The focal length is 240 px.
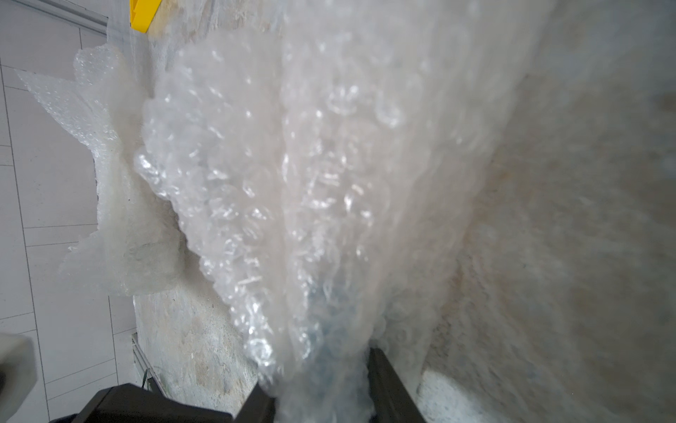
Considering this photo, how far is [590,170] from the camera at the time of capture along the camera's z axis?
6.6cm

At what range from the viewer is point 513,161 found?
0.250 ft

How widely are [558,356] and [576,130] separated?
6.3 centimetres

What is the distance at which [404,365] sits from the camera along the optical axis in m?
0.103

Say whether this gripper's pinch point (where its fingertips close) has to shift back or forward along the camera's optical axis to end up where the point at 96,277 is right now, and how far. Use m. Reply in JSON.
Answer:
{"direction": "forward", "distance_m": 0.154}

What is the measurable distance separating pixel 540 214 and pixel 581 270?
0.69 inches

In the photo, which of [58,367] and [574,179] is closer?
[574,179]

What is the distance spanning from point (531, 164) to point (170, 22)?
0.370 metres

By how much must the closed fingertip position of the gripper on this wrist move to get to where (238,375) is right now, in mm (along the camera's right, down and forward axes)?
(-85, 84, 128)

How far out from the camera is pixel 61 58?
56.0 centimetres

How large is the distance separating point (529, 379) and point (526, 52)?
0.315ft

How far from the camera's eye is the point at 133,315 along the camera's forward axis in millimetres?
668

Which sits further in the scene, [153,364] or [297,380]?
[153,364]

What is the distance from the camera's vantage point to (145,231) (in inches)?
10.51

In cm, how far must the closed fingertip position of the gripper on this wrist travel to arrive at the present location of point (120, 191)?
30.1

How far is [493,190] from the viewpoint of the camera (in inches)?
3.16

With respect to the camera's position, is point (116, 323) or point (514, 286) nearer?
point (514, 286)

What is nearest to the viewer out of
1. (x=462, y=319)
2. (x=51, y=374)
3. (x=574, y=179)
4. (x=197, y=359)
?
(x=574, y=179)

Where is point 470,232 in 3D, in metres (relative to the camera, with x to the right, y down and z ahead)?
(0.052, 0.004, 0.086)

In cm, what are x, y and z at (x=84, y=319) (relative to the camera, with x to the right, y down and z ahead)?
(-62.0, 23.1, 59.9)

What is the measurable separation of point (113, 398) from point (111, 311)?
659 mm

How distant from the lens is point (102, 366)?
63.1 centimetres

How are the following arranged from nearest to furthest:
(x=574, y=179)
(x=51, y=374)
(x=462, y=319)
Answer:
(x=574, y=179) → (x=462, y=319) → (x=51, y=374)

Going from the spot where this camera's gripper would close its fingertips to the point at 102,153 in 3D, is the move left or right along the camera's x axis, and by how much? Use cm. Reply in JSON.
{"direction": "left", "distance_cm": 26.4}

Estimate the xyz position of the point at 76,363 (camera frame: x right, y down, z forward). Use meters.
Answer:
(-0.635, 0.332, 0.593)

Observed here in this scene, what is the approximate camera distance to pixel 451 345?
0.093 meters
